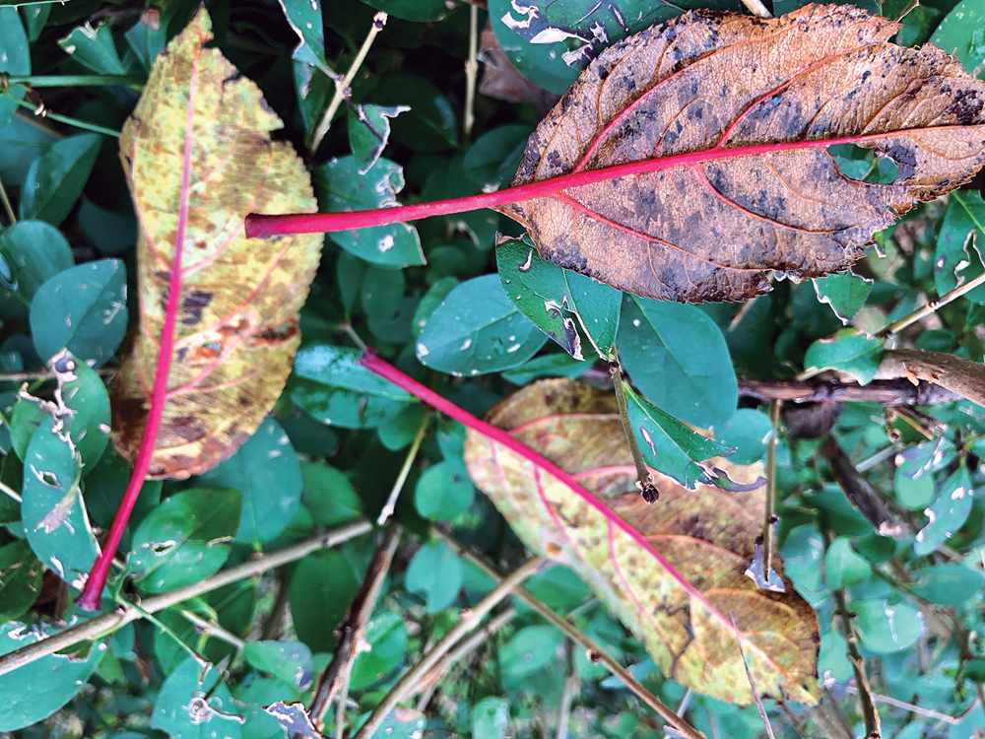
1. Counting whichever dimension is longest, which is bigger, the red vein on brown leaf at pixel column 532, row 190 or the green stem at pixel column 630, row 436? Answer in JSON.
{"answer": "red vein on brown leaf"}
2. Let me know the length of the brown dried stem at pixel column 346, row 82. Answer in cm. Round it. Answer in JSON.
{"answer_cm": 3}
3. What would you say the width of the dried leaf fragment at pixel column 220, row 266 is (cm)? Round it. Answer in JSON.
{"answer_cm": 3}
